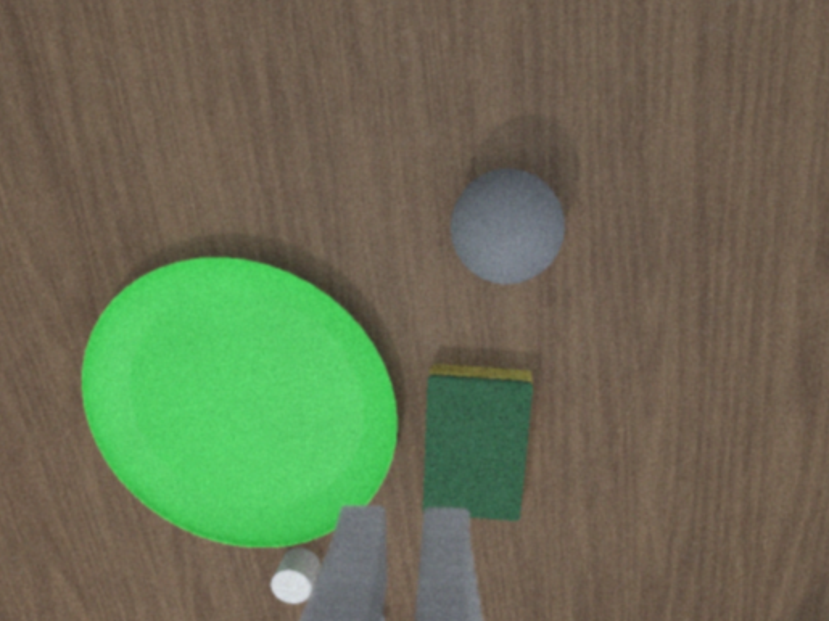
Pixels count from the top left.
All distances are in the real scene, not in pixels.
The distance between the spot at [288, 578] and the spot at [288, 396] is 142 mm.
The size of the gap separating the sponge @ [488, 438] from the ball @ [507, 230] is 69 mm.
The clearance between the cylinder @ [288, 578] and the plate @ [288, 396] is 17 mm.
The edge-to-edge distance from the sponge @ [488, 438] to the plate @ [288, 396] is 20 mm.
